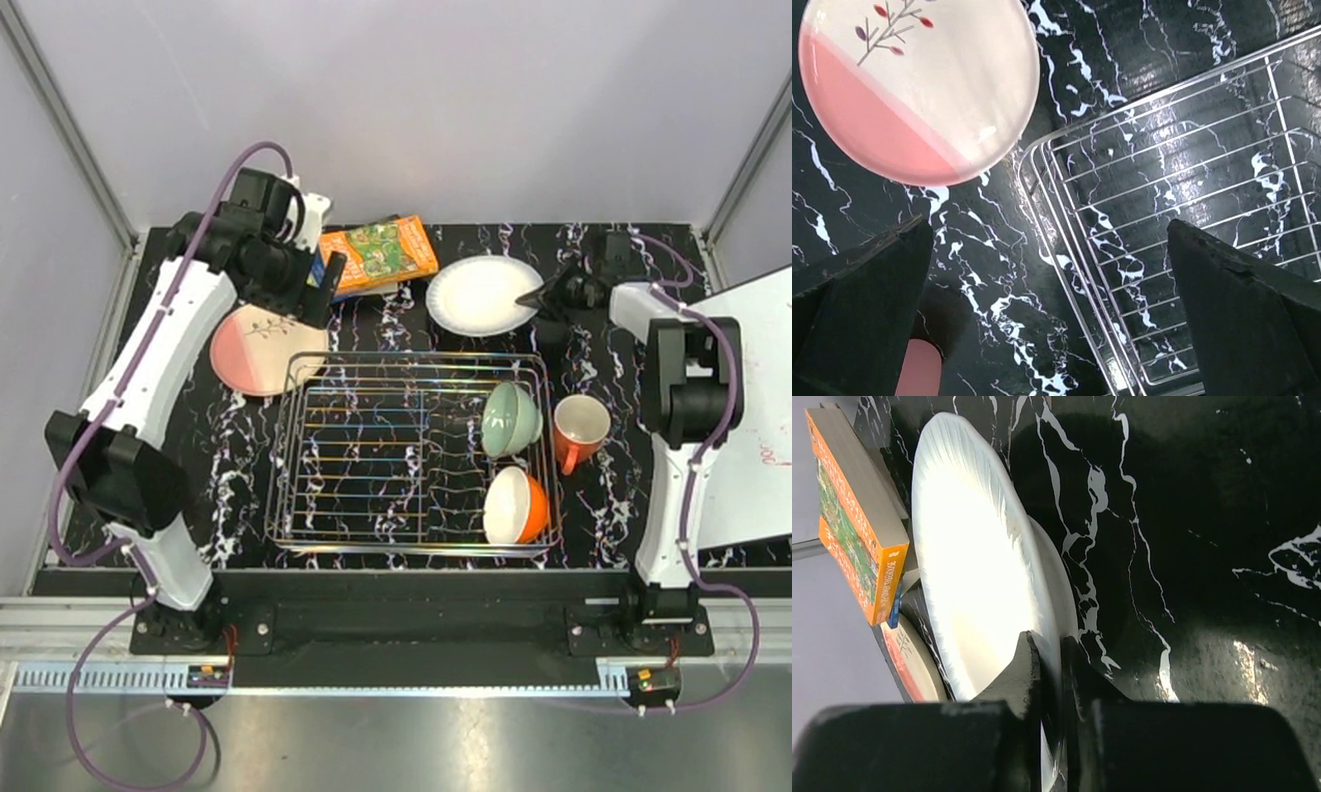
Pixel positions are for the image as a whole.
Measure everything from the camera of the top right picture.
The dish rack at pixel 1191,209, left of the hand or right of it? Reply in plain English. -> The side of the gripper that the dish rack at pixel 1191,209 is on is the right.
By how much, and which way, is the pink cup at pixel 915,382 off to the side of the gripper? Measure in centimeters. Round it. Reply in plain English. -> In the left-right direction, the pink cup at pixel 915,382 is displaced from the claw by 12 centimeters left.
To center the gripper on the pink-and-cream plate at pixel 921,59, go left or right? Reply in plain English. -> The pink-and-cream plate at pixel 921,59 is positioned to the gripper's left.
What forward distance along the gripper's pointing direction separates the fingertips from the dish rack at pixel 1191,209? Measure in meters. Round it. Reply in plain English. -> Along the tool axis, the dish rack at pixel 1191,209 sits beyond the tool tip by 0.14 meters.
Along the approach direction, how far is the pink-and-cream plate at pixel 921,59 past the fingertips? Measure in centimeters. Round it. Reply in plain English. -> Measured along the approach axis, the fingertips are short of the pink-and-cream plate at pixel 921,59 by 22 centimeters.
